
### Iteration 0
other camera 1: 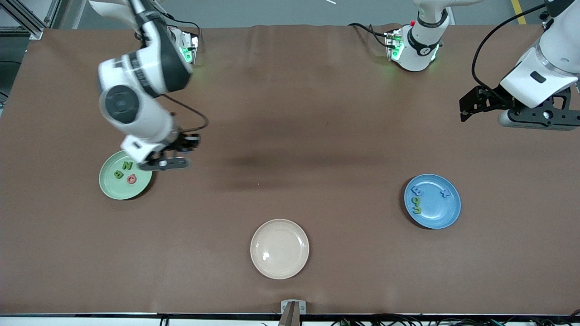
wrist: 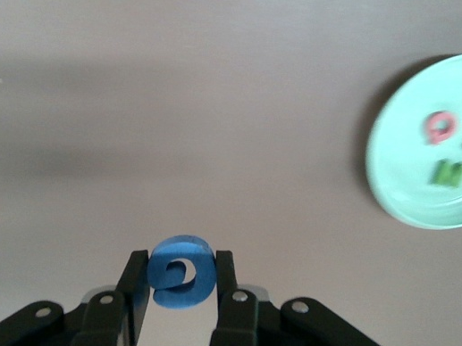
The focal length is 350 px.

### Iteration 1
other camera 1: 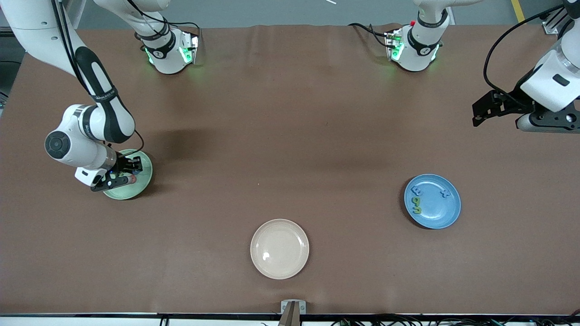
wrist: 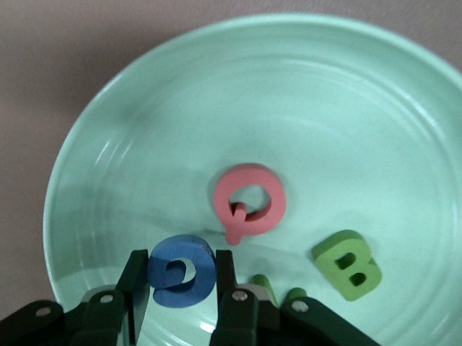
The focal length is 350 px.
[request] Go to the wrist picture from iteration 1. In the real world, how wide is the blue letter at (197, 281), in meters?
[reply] 0.029 m.
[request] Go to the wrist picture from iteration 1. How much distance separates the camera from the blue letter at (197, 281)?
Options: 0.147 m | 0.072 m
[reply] 0.147 m
